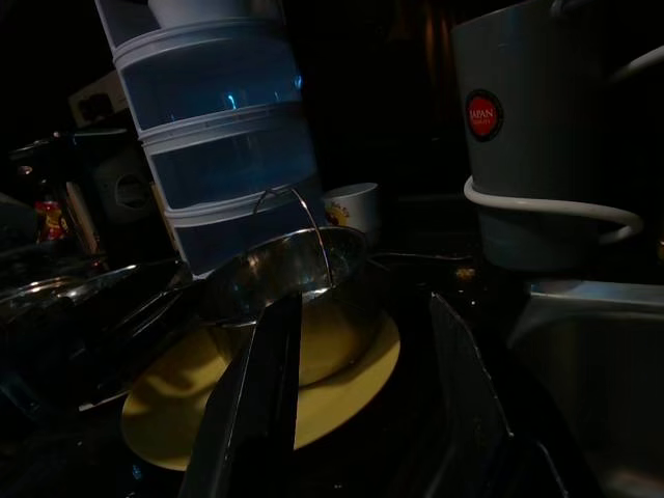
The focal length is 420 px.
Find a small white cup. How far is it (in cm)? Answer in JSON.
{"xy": [351, 204], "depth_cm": 57.4}
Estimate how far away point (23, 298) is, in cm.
57.2
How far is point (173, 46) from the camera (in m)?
0.479
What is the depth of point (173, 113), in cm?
58.0
